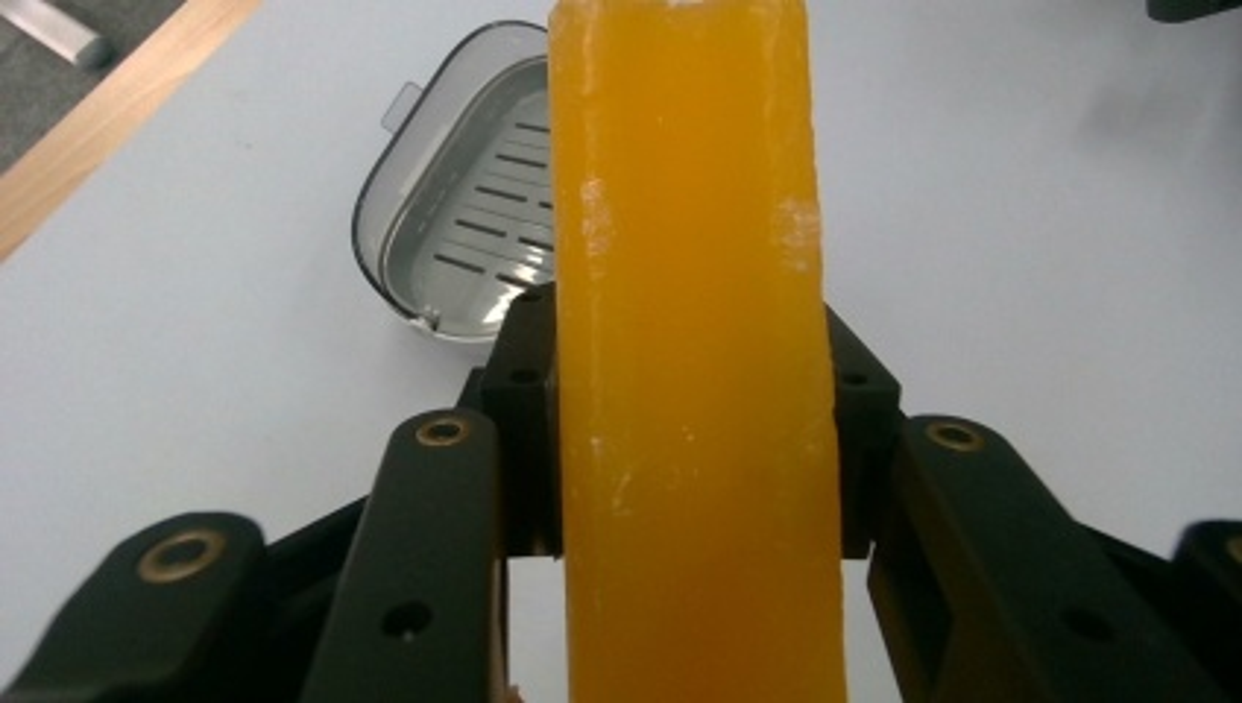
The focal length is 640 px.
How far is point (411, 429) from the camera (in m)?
0.077
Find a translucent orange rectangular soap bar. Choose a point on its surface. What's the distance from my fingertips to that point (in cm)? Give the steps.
Where the fingertips would meet: at (649, 324), depth ≈ 10.8 cm
Translucent orange rectangular soap bar: at (689, 352), depth ≈ 7.6 cm
Forward = object depth - fingertip depth = 7.6 - 10.8 = -3.2 cm
Right of the fingertips ≈ 0.3 cm
Down from the fingertips ≈ 0.5 cm
Straight-line distance = √(forward² + right² + down²) = √((-3.2)² + 0.3² + 0.5²) = 3.3 cm
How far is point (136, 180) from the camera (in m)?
0.296
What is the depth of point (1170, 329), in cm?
25.4
